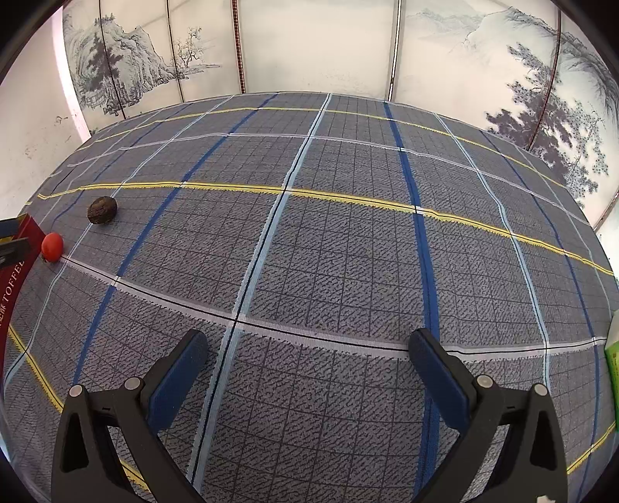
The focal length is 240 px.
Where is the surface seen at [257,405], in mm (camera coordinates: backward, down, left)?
(-94, 66, 24)

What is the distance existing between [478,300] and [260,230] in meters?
0.15

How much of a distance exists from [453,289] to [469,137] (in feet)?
1.10

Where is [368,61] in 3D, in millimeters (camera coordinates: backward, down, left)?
(-511, -606, -180)

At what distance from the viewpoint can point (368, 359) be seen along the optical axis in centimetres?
10.7

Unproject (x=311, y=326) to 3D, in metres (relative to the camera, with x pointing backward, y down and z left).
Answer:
(-0.118, 0.032, -0.001)

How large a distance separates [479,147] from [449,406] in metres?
0.39

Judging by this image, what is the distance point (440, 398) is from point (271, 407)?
0.238 ft

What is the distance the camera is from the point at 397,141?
24.5cm

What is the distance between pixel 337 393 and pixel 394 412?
0.03 m

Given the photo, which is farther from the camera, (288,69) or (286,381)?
(288,69)

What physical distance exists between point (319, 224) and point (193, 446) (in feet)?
0.50

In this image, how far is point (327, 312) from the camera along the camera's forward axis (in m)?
0.12

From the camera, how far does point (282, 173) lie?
0.650ft

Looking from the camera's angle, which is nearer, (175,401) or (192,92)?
(175,401)

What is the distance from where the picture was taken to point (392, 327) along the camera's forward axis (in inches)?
4.56

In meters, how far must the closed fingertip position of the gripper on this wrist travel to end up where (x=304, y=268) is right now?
0.04

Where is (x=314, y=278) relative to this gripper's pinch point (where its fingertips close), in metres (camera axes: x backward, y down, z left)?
(-0.006, -0.027, -0.002)

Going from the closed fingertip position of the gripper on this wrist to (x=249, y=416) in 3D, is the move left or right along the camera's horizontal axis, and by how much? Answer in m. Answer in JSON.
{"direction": "left", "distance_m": 0.028}

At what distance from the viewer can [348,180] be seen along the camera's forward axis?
0.19 metres

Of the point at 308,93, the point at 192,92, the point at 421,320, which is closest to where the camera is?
the point at 421,320

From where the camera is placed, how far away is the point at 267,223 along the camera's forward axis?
161 millimetres

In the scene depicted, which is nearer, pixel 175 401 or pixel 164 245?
pixel 175 401

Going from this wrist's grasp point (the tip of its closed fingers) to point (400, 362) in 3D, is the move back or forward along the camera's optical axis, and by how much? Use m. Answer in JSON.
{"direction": "back", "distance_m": 0.025}

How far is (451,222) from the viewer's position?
0.16m

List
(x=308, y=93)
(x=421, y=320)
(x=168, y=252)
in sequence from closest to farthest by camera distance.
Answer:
(x=421, y=320) < (x=168, y=252) < (x=308, y=93)

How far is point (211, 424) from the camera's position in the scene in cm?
8.6
